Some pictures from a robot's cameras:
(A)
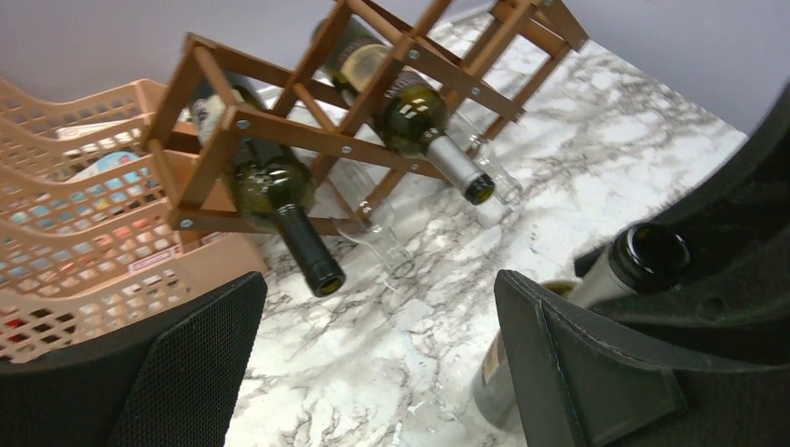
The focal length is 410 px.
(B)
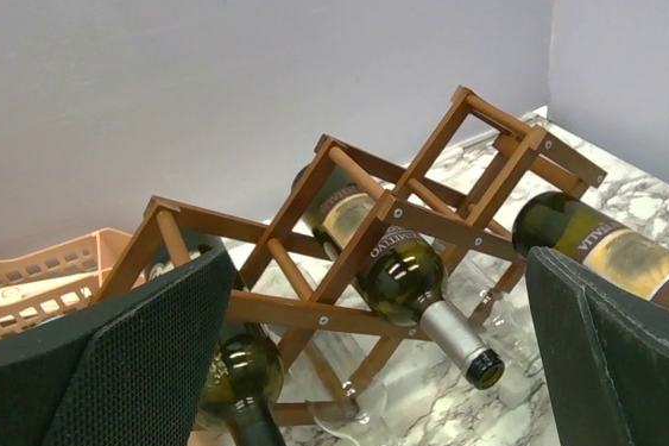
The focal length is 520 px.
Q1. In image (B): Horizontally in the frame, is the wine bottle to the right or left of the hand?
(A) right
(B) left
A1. (A) right

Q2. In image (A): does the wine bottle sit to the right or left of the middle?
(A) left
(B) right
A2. (A) left

